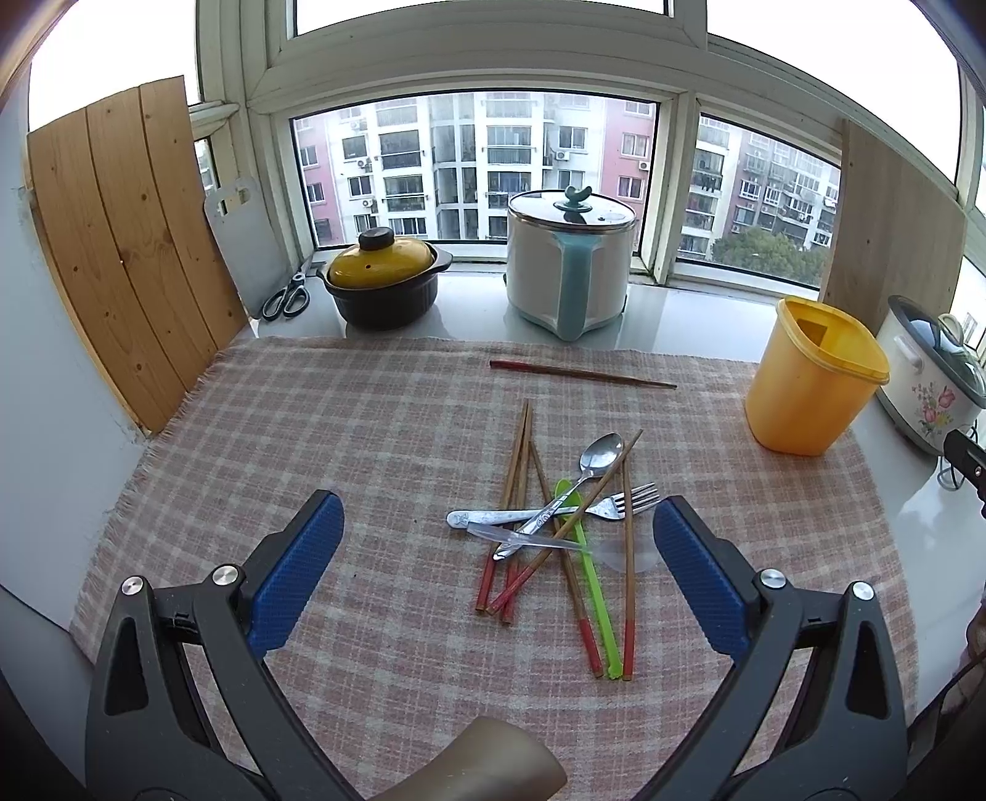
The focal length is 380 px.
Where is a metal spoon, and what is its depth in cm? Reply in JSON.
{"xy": [601, 455], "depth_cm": 33.7}
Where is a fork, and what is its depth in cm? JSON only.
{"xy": [645, 496], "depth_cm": 31.1}
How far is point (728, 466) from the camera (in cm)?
32.7
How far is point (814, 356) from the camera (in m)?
0.243
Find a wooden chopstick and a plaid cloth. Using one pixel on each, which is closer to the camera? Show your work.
Wooden chopstick: at (494, 363), depth ≈ 43.8 cm
Plaid cloth: at (388, 663), depth ≈ 21.3 cm
Comparison: 21.3 < 43.8
Answer: plaid cloth
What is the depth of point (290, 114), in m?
0.464
